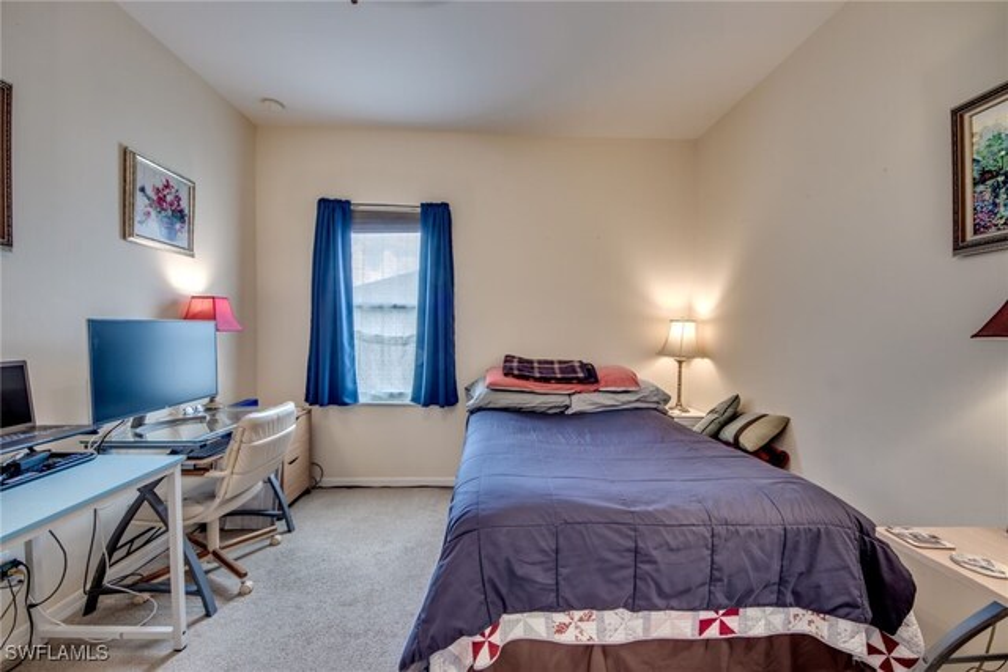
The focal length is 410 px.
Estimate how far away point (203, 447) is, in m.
1.85
